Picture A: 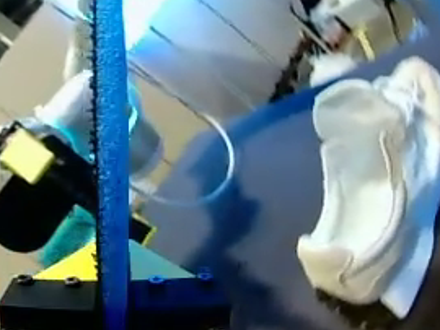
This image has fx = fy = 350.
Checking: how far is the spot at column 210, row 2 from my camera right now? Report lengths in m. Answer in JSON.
{"result_m": 2.50}
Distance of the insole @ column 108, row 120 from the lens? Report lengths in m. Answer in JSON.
{"result_m": 0.08}
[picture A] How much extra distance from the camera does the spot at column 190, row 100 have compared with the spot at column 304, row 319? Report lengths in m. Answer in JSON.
{"result_m": 2.09}
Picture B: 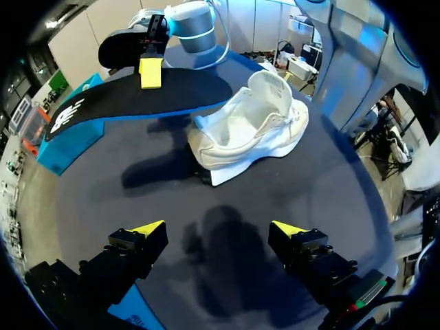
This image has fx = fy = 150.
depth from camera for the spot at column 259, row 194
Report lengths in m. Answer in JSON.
{"result_m": 0.26}
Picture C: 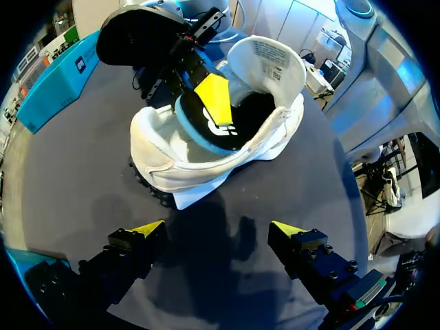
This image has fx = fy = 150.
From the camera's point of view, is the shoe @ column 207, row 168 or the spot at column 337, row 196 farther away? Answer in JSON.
{"result": "spot at column 337, row 196"}
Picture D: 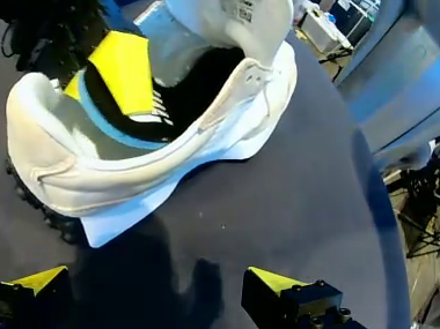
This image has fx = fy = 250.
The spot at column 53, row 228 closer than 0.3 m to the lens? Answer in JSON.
{"result": true}
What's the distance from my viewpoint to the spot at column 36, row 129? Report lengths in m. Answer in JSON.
{"result_m": 0.09}
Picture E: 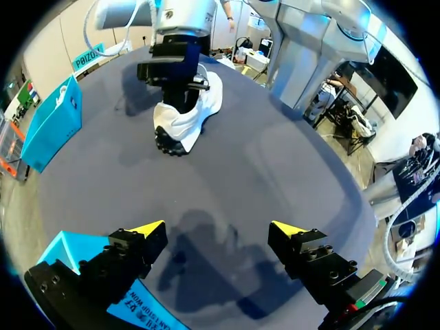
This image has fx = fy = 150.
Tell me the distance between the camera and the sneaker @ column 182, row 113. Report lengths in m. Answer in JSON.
{"result_m": 0.26}
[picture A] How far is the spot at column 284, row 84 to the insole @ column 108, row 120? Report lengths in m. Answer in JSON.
{"result_m": 2.77}
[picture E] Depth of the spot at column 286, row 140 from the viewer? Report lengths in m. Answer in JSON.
{"result_m": 0.37}
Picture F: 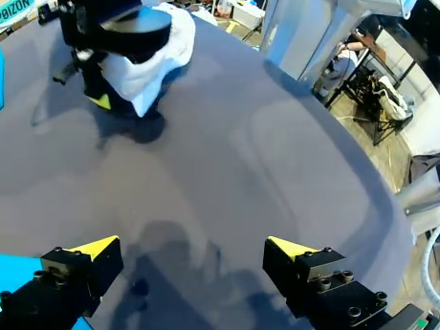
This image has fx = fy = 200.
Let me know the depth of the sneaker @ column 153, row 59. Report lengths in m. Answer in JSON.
{"result_m": 0.25}
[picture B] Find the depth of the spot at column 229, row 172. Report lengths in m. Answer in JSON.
{"result_m": 0.25}
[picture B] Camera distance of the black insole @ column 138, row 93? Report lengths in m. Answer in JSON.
{"result_m": 0.11}
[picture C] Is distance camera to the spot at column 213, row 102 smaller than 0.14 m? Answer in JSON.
{"result": true}
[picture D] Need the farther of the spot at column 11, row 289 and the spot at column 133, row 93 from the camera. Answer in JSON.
{"result": "spot at column 133, row 93"}
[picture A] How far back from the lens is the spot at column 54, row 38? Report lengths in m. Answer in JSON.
{"result_m": 2.01}
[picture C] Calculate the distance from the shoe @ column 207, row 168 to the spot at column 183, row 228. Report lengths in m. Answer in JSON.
{"result_m": 0.10}
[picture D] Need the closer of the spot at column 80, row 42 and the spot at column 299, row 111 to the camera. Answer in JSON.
{"result": "spot at column 80, row 42"}
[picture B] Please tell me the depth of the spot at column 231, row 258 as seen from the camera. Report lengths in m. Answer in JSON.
{"result_m": 0.21}
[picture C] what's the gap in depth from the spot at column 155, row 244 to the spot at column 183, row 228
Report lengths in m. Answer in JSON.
{"result_m": 0.09}
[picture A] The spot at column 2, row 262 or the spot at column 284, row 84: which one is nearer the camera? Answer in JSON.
{"result": "spot at column 2, row 262"}
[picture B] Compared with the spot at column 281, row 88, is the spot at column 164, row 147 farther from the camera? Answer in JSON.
{"result": true}
